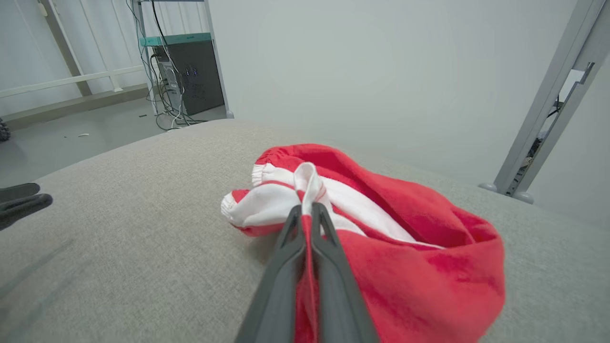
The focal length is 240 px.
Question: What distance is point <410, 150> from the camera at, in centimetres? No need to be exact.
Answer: It's about 62 centimetres away.

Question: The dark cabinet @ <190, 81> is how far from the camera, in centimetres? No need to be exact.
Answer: The camera is 160 centimetres from the dark cabinet @ <190, 81>.

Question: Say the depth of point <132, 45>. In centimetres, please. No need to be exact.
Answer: The depth is 201 centimetres.

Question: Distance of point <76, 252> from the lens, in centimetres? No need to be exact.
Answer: About 22 centimetres.

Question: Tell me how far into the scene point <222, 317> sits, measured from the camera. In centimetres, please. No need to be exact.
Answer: 16 centimetres or so.

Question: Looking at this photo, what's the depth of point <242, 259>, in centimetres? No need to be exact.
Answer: 20 centimetres or so.

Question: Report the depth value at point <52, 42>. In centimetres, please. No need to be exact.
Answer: I'd say 163 centimetres.

